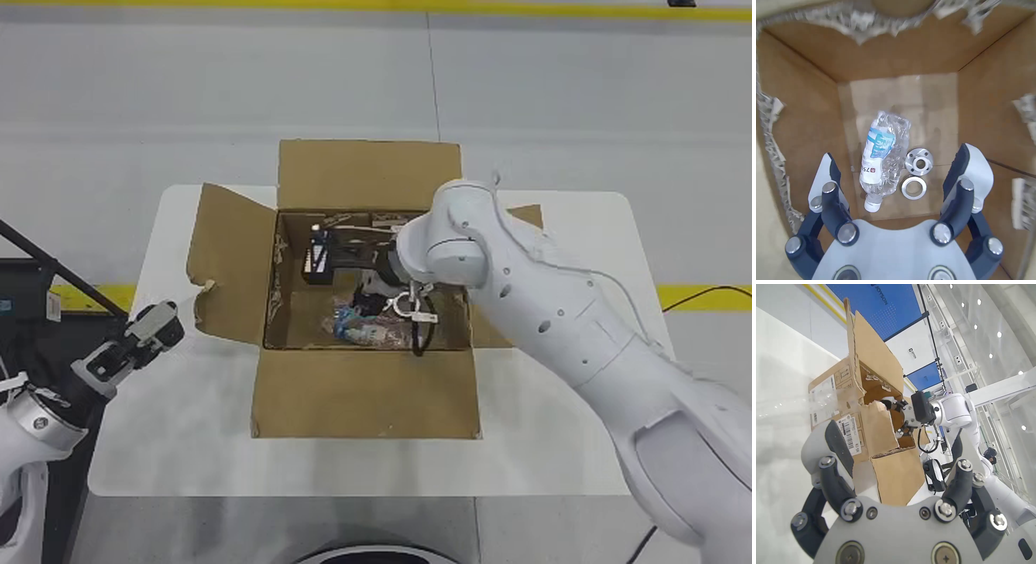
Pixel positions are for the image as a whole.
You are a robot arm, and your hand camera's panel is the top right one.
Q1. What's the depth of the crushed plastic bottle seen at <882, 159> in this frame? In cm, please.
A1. 20.0 cm.

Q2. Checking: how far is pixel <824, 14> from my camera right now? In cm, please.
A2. 8.9 cm.

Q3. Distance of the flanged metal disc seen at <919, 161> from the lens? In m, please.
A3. 0.256 m.

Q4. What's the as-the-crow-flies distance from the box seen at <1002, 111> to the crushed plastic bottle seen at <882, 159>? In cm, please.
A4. 16.8 cm.

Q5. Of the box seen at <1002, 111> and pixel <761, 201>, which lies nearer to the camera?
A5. Pixel <761, 201>.

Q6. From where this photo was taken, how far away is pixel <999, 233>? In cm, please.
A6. 15.5 cm.

